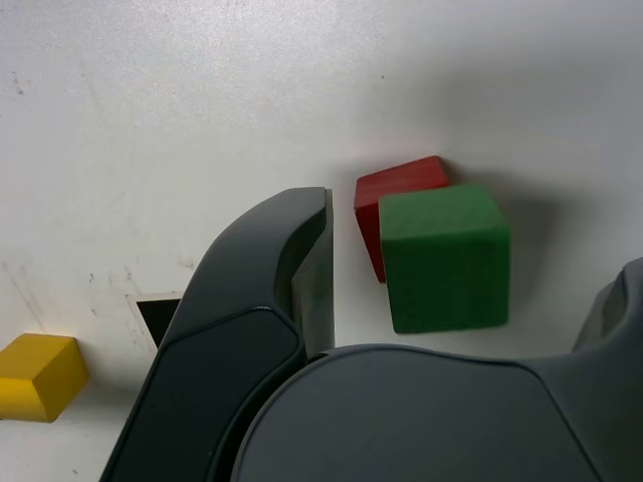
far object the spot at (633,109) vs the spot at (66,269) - the spot at (66,269)
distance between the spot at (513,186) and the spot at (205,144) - 6 inches
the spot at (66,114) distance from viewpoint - 8 inches
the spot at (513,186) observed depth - 7 inches
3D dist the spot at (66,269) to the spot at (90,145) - 4 inches
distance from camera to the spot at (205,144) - 8 inches
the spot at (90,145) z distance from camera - 8 inches
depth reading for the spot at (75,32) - 7 inches
